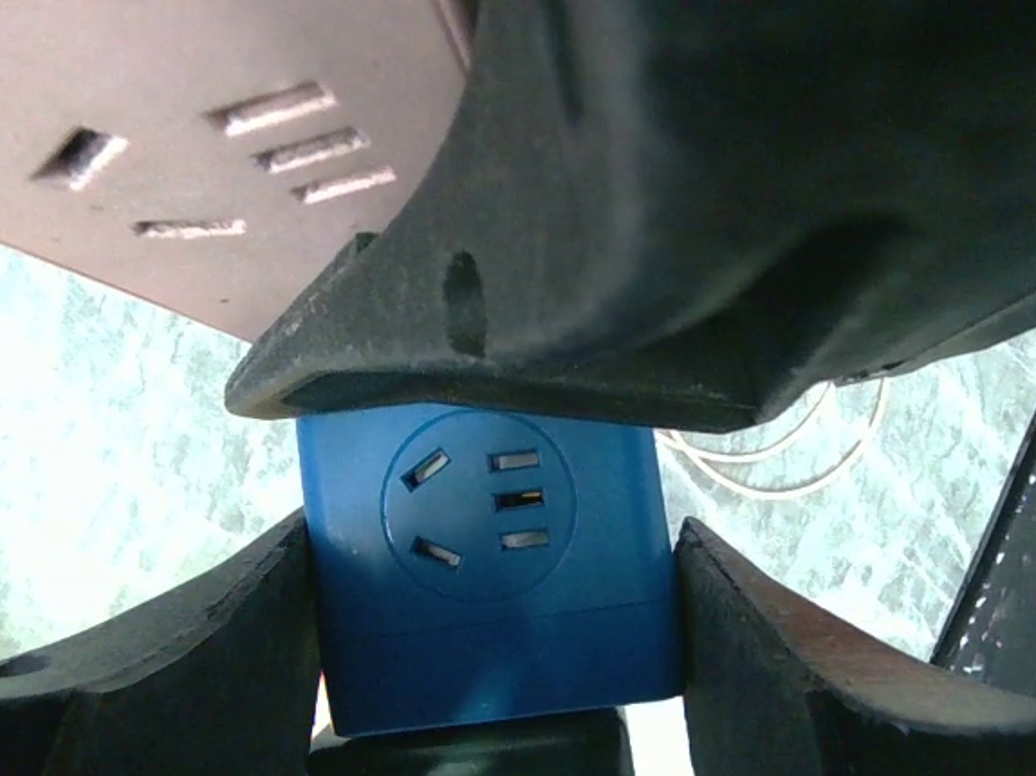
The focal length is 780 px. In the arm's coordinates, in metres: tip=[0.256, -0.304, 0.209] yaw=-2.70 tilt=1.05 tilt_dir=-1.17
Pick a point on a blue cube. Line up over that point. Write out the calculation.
Blue cube: at (486, 513)
Where the gripper would land: (512, 529)
Offset right in the image ≈ -0.005 m
Offset up in the image ≈ 0.001 m
Image right, in the arm's axes = (cos(yaw), sin(yaw)) = (cos(-2.70), sin(-2.70)) = (-0.904, -0.427)
Image up, in the arm's axes = (-sin(yaw), cos(yaw)) = (0.427, -0.904)
Move = offset right × image right + offset up × image up = -0.005 × (-0.904, -0.427) + 0.001 × (0.427, -0.904) = (0.005, 0.001) m
Target = tip + move = (0.256, -0.304) + (0.005, 0.001) = (0.261, -0.303) m
Distance to move = √(0.005² + 0.001²) = 0.005 m
Lined up already (within 0.02 m)? 0.005 < 0.02, so yes
